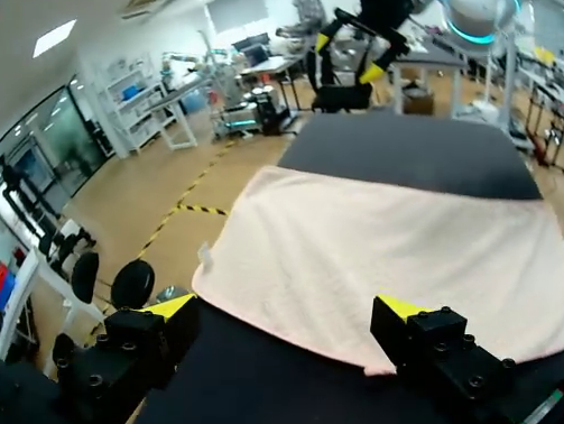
Query: How far is the spot at x=414, y=189 beyond the towel @ x=384, y=256 as seen from the camera?
Result: ~7.4 centimeters
Query: Is the distance from the camera to the dark tabletop @ x=407, y=149 smaller than the distance from the camera to the spot at x=145, y=256? True or false?
Result: True
Query: closer to camera: the spot at x=252, y=252 or the spot at x=176, y=129?
Result: The spot at x=252, y=252
